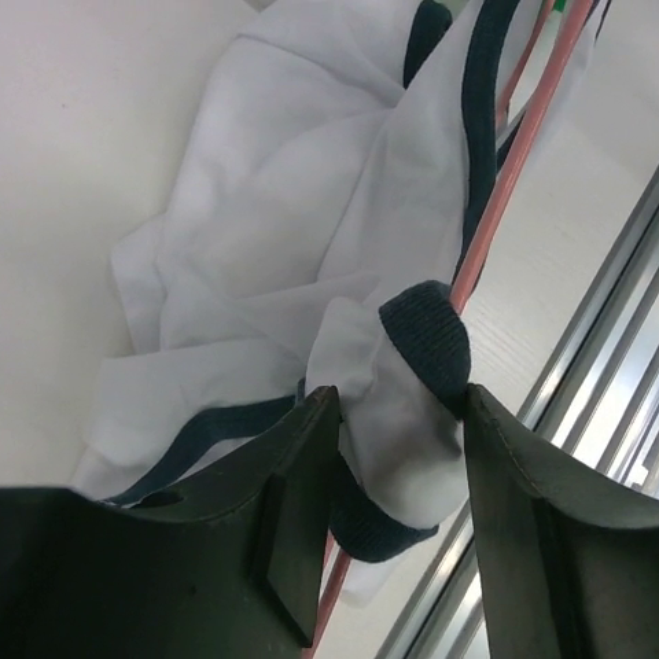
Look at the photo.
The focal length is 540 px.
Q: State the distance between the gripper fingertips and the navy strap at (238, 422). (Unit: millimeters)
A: approx 108 mm
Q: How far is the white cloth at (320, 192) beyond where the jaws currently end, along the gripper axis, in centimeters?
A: The white cloth at (320, 192) is 12 cm ahead.
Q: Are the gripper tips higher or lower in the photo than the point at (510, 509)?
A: The gripper tips are higher in the photo.
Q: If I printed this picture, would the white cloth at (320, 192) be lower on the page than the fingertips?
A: No.
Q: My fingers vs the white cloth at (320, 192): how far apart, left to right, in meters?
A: 0.04 m to the left, approximately.
